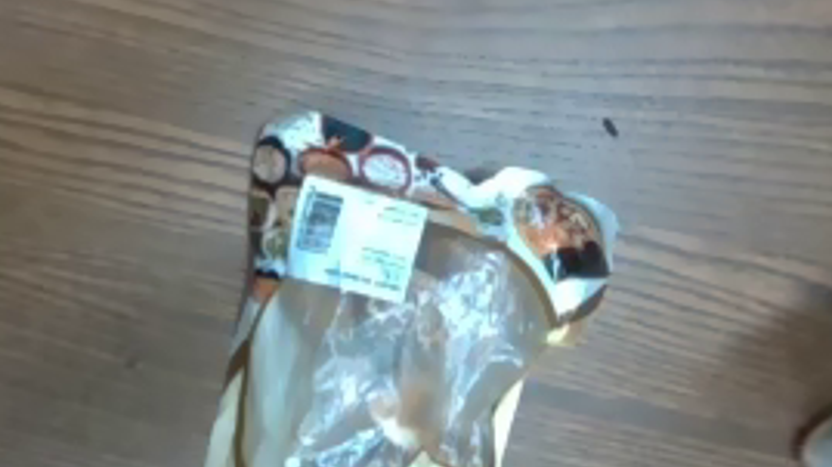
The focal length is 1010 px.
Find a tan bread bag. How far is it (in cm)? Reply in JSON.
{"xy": [372, 425], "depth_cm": 37.3}
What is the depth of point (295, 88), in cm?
40.6
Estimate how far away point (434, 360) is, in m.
0.37
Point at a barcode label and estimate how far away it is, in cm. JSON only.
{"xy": [347, 233], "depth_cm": 37.8}
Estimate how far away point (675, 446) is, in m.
0.42
